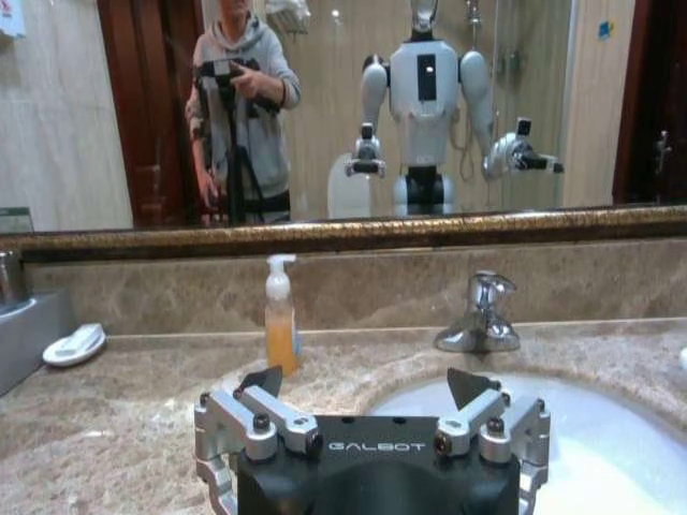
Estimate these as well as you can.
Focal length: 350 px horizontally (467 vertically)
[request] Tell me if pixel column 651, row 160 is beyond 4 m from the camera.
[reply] No.
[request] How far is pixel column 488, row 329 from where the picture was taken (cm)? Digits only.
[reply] 57.2
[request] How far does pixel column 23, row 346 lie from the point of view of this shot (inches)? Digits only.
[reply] 25.2
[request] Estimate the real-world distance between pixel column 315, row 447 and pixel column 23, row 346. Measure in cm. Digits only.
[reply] 78.9
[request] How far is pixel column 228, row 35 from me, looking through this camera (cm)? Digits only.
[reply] 162.0
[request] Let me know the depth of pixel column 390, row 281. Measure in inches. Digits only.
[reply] 27.5
